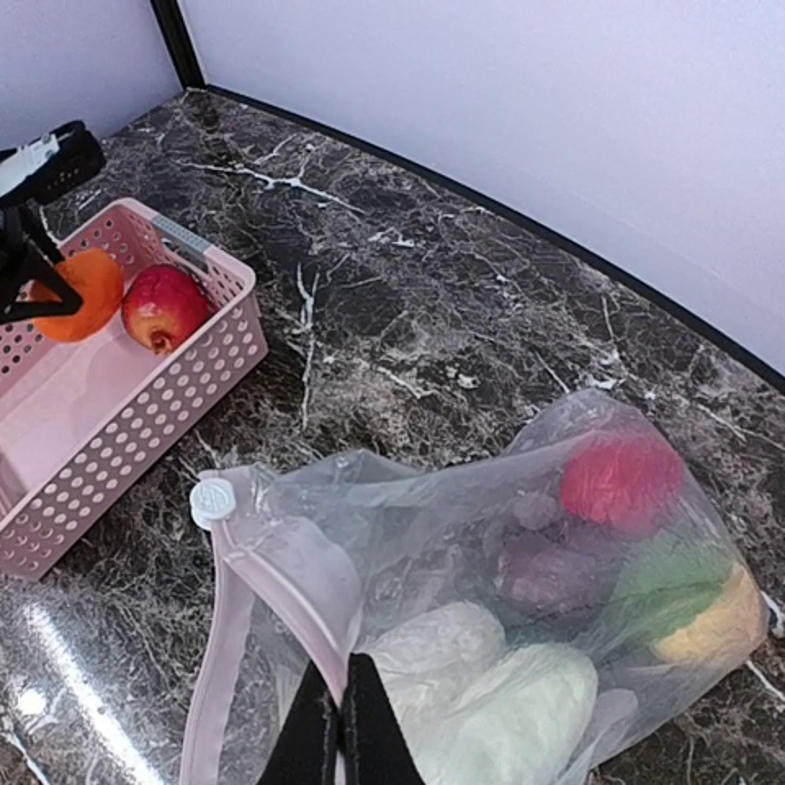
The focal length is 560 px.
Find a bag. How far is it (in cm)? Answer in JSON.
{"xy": [545, 596], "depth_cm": 29.6}
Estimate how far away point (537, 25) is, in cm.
35.9
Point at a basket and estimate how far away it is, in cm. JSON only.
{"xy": [25, 432], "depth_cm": 44.7}
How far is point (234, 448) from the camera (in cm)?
41.2
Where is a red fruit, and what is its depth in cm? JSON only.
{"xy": [164, 306], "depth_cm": 42.8}
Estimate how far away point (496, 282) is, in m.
0.459
